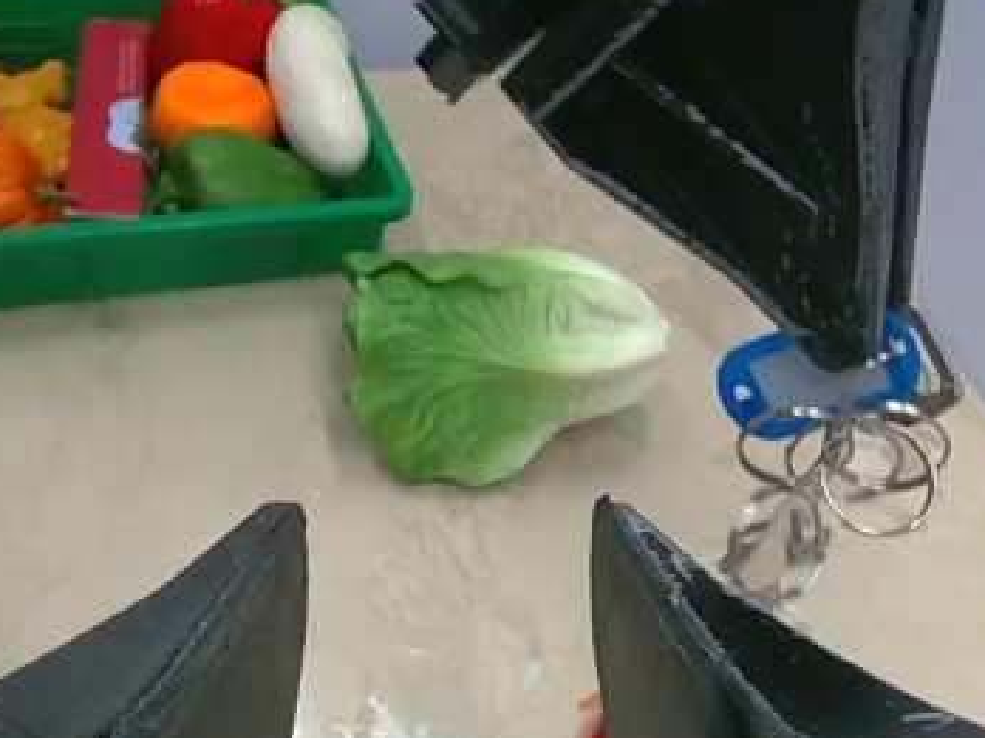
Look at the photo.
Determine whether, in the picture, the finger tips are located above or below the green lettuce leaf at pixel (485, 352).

Below

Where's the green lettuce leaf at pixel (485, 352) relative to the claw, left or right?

Right

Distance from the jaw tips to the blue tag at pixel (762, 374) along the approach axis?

6.9 cm

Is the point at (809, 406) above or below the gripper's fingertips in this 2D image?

Above

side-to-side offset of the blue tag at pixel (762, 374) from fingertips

Right: 6.5 cm

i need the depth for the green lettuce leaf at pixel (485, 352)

56.0 cm

